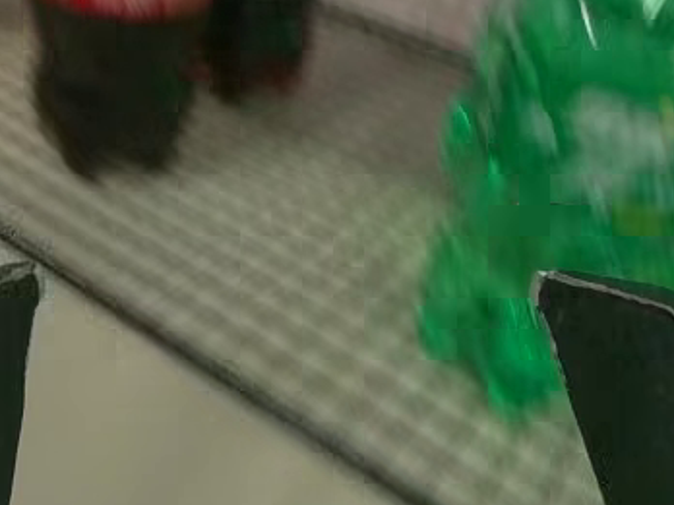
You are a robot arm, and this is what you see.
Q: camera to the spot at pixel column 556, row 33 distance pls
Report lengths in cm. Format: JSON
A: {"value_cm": 16.4}
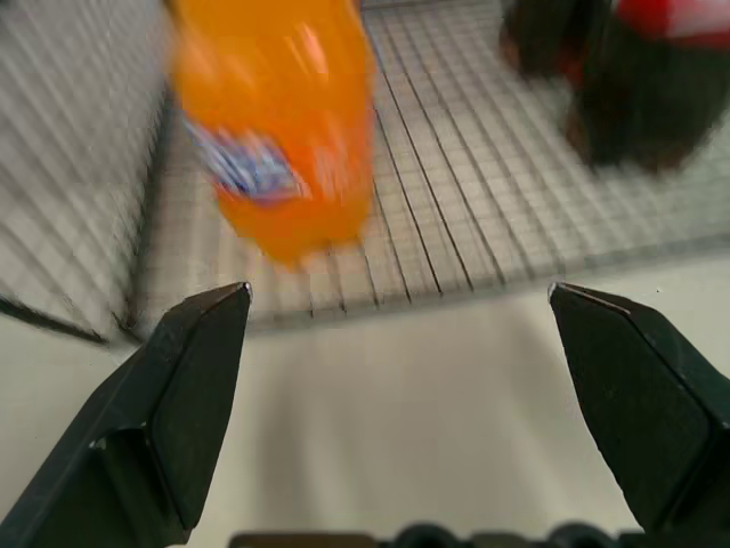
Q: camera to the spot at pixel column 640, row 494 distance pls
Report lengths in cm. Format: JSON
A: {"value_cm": 7.1}
